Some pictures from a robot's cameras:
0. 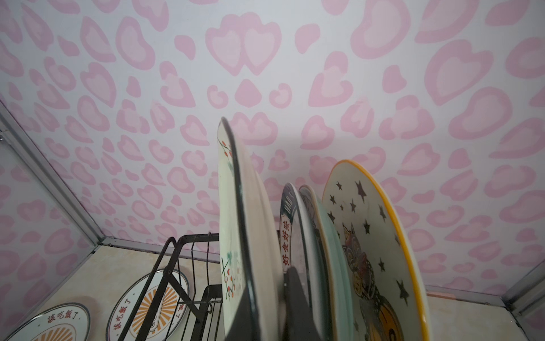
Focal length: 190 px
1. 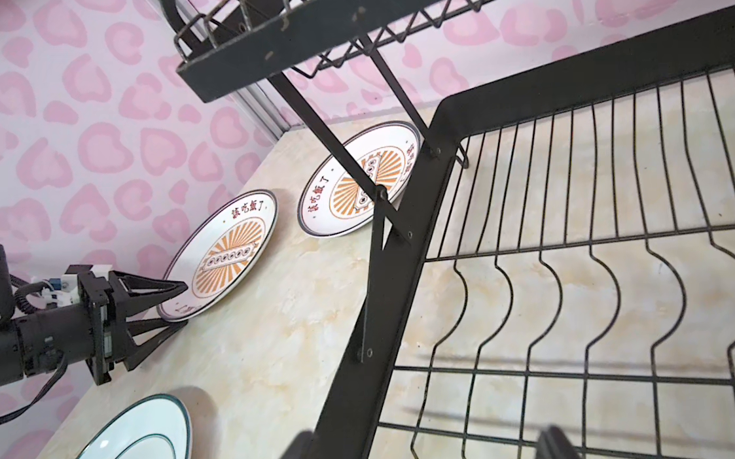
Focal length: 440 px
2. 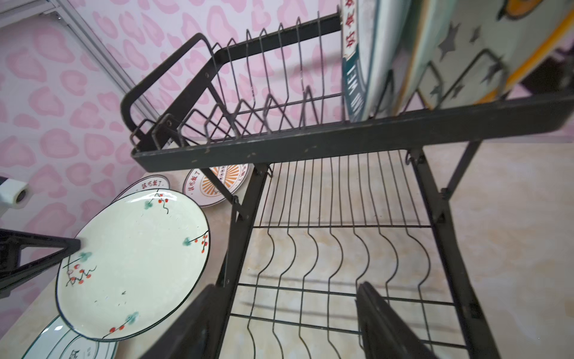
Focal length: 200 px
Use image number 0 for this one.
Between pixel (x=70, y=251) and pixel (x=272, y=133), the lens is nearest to pixel (x=272, y=133).
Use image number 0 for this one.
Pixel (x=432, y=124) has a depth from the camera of thirty centimetres.
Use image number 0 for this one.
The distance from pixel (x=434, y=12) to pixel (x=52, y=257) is one hundred one centimetres.
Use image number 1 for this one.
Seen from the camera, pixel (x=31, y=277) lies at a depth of sixty-six centimetres.
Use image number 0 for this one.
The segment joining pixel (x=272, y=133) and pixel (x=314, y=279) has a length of twenty-seven centimetres.
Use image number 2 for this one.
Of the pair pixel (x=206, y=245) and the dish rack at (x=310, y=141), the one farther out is pixel (x=206, y=245).
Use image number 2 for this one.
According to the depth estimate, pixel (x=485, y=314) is twenty-two centimetres from the camera.
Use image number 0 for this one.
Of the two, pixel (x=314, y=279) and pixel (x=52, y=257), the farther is pixel (x=52, y=257).
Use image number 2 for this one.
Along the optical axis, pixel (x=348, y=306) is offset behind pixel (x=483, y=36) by fourteen centimetres.
